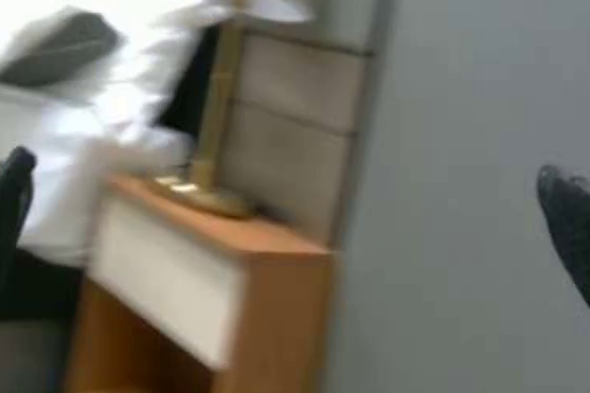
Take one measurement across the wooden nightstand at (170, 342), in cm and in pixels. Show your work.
Physical size ≈ 51.0 cm
Edge pixels: (75, 326), (318, 368)
Size in the image = √((318 − 75)² + (368 − 326)²) = 247 px
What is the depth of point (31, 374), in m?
1.10
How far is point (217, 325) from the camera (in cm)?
84.0
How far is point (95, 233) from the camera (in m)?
1.05
